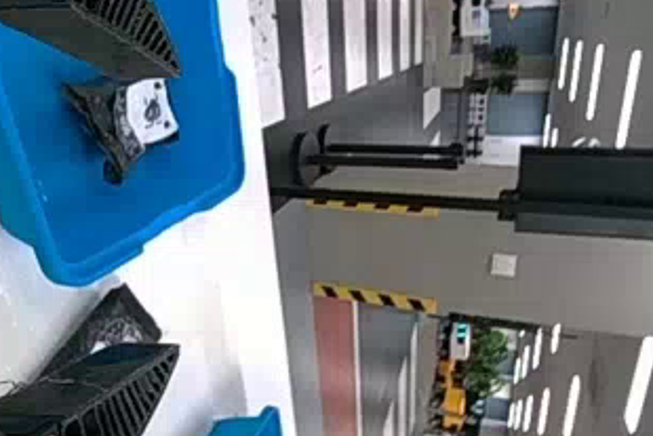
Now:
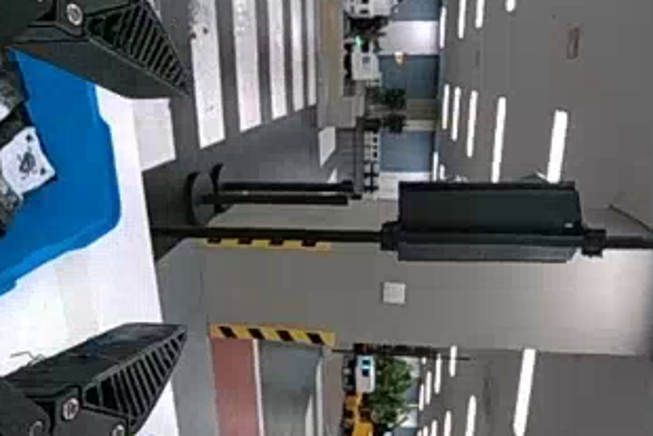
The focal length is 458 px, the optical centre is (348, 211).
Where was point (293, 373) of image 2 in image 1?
[390, 336]
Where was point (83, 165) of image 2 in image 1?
[207, 120]
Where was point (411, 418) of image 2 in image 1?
[505, 389]
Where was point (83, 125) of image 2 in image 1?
[208, 75]
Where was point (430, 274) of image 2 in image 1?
[546, 248]
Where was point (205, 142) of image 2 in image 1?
[313, 102]
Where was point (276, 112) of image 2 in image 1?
[383, 72]
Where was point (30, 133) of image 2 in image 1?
[159, 82]
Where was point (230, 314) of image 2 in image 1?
[333, 274]
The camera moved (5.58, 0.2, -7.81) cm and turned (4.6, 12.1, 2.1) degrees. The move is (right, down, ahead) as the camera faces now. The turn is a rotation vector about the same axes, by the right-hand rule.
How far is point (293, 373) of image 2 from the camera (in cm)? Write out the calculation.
Match in image 1: (390, 336)
Lens distortion: small
Corrected for the turn = (390, 336) rotated by (-4.6, -12.1, -2.1) degrees = (298, 377)
Shift in x = 298 - 293 = 5 px, too small to triangulate
Depth by eye: about 548.7 cm
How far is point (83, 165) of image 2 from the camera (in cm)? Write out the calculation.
Match in image 1: (207, 120)
Lens distortion: small
Corrected for the turn = (207, 120) rotated by (-4.6, -12.1, -2.1) degrees = (92, 159)
Shift in x = 92 - 83 = 9 px, too small to triangulate
Depth by eye: about 49.2 cm
